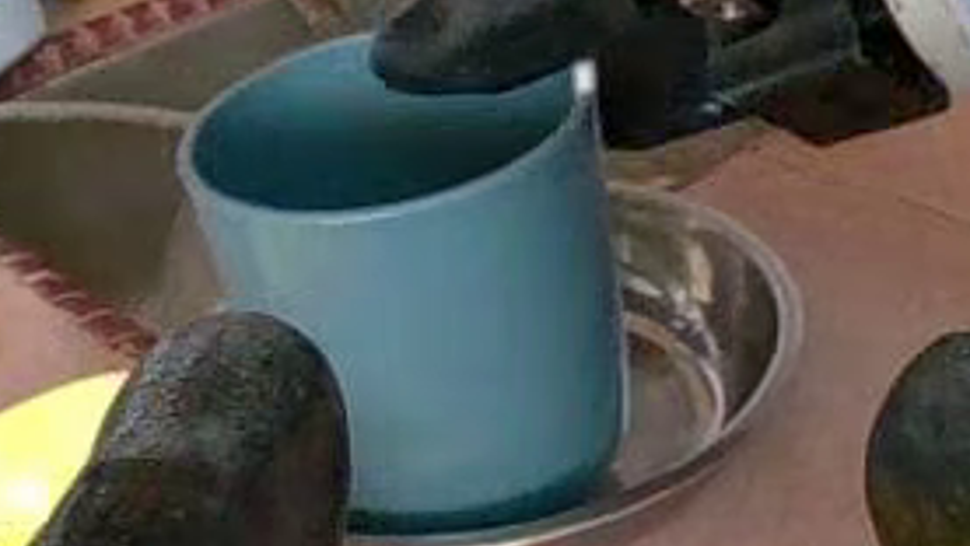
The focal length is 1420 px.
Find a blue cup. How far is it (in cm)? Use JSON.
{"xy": [421, 229], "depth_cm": 24.5}
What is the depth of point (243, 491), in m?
0.08
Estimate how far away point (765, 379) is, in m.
0.31
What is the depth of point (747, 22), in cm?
23.2
